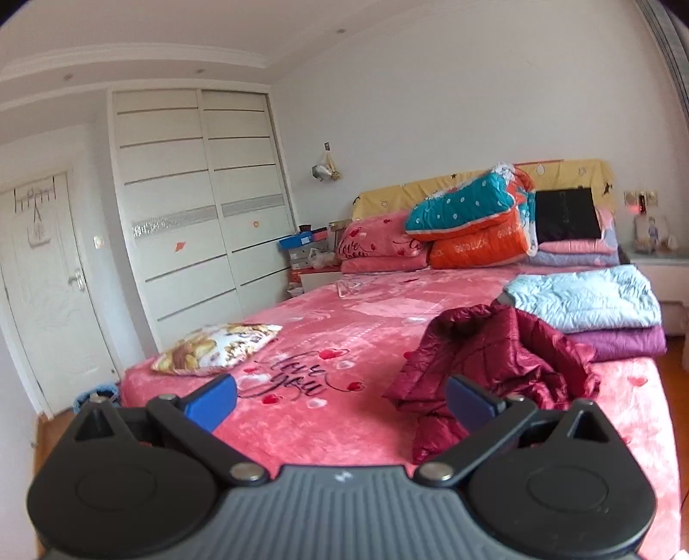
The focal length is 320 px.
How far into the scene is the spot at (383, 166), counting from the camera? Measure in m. Close to 2.26 meters.
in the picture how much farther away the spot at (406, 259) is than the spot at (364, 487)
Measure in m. 1.71 meters, approximately.
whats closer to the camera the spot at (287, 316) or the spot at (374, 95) I'd say the spot at (287, 316).
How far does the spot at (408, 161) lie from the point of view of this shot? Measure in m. The depth is 2.13 meters.
